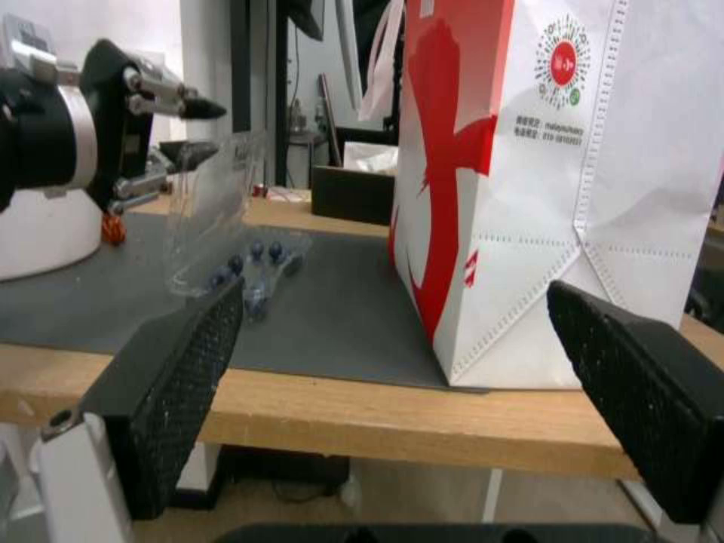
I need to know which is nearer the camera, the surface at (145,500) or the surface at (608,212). The surface at (145,500) is nearer.
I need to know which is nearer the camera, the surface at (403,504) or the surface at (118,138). The surface at (118,138) is nearer.
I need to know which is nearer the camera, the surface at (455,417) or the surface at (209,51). The surface at (455,417) is nearer.
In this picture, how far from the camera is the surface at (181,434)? Around 8.1 centimeters.
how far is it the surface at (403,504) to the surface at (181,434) Close to 123.0 centimeters.
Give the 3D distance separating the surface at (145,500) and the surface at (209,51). Around 105.7 centimeters, point to point.
